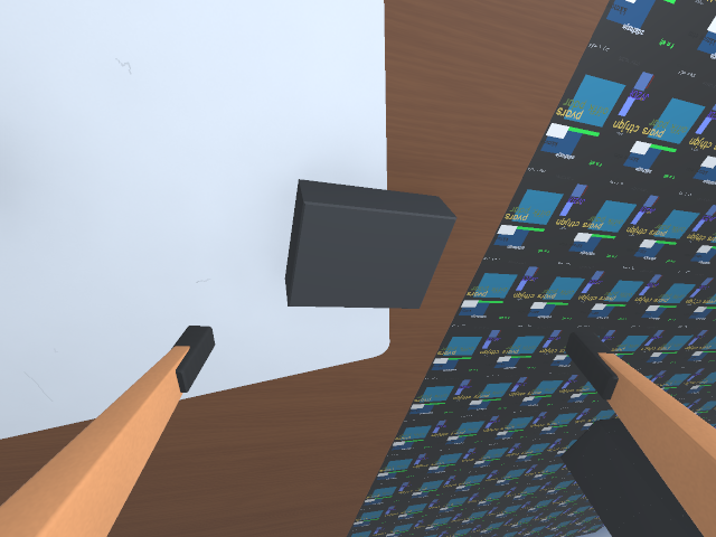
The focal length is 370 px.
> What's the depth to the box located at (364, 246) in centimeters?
16.8
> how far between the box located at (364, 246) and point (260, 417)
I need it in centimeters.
17.2
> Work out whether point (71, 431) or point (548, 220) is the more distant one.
point (548, 220)
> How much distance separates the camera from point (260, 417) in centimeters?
26.9
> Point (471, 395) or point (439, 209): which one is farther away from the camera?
point (471, 395)
